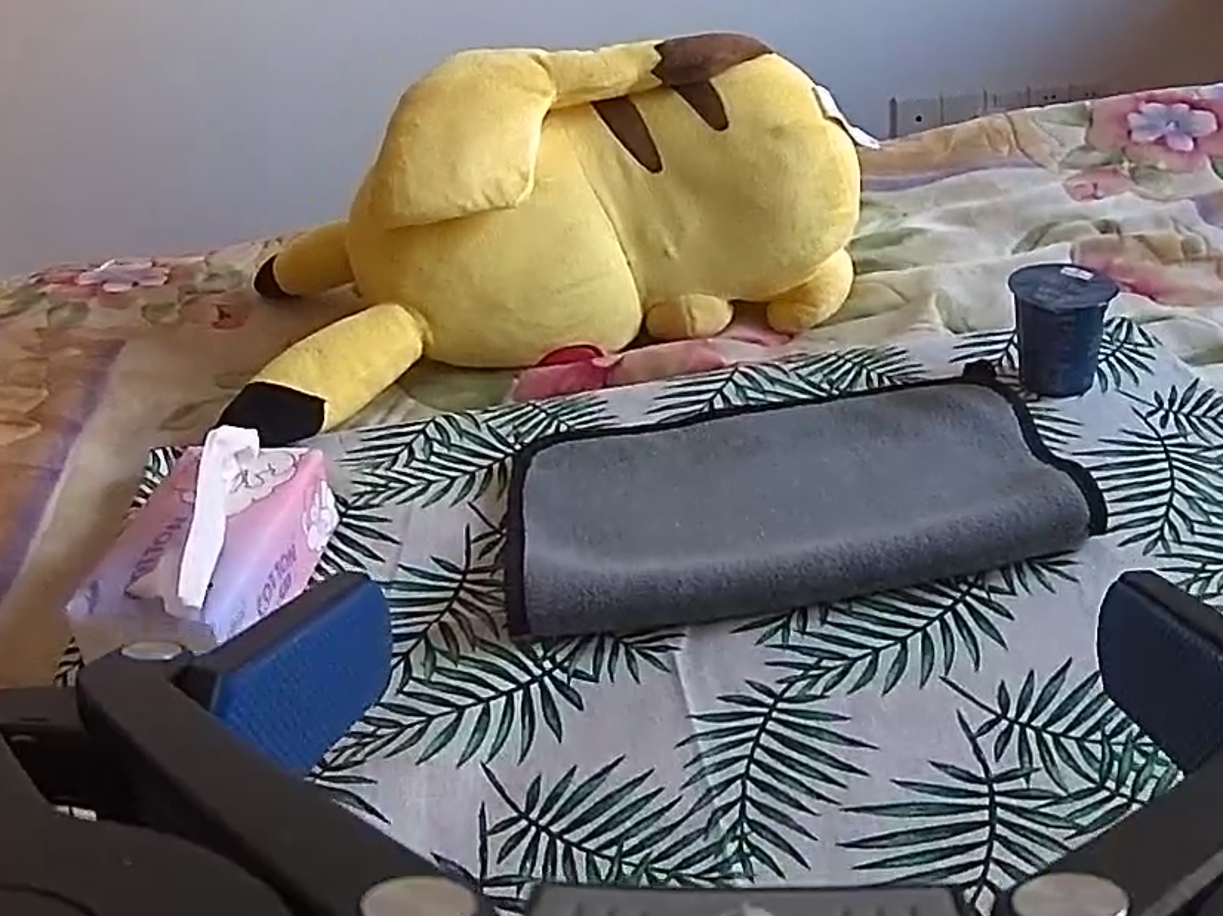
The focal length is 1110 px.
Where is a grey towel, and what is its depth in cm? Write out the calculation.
Location: (738, 514)
Endpoints: (507, 546), (1076, 467)
Apparent span = sqrt((1076 - 507)^2 + (546 - 467)^2) = 574 px
Real span ≈ 29.3 cm
Depth = focal length * real span / apparent span = 1110 * 29.3 / 574 = 56.7 cm
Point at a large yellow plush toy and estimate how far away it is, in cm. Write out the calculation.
Location: (622, 193)
Endpoints: (490, 51), (556, 349)
Apparent span = sqrt((556 - 490)^2 + (349 - 51)^2) = 305 px
Real span ≈ 21.9 cm
Depth = focal length * real span / apparent span = 1110 * 21.9 / 305 = 79.7 cm
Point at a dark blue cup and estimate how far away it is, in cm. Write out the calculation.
Location: (1057, 299)
Endpoints: (1060, 261), (1076, 395)
Apparent span = sqrt((1076 - 1060)^2 + (395 - 261)^2) = 135 px
Real span ≈ 8.3 cm
Depth = focal length * real span / apparent span = 1110 * 8.3 / 135 = 68.2 cm
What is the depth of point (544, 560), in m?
0.507
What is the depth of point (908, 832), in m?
0.378
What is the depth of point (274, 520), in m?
0.502
